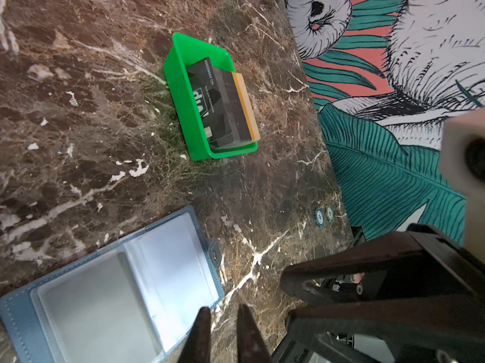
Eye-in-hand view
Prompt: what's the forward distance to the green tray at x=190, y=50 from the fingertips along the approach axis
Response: About 23.7 cm.

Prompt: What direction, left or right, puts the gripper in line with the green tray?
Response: Left.

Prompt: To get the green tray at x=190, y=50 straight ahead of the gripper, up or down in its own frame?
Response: Up.

